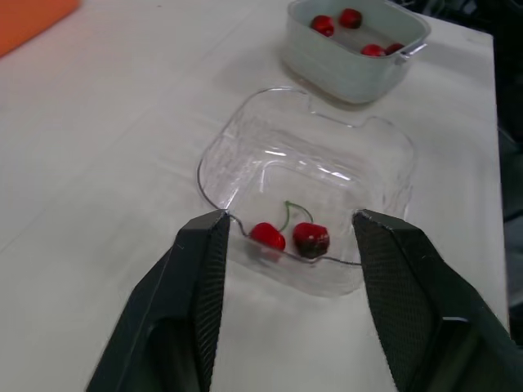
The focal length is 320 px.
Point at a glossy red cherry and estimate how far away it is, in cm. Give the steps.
Location: (311, 237)
Opposite edges: (293, 240), (329, 240)
Size in the image = 329 - 293 = 36 px
Real size ≈ 2.9 cm
Distance from the camera = focal length * real size / size in the image = 320 * 2.9 / 36 = 25.8 cm
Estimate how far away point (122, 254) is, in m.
0.255
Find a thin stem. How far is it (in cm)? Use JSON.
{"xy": [289, 204], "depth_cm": 30.5}
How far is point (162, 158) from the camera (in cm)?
32.1
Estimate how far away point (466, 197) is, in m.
0.341
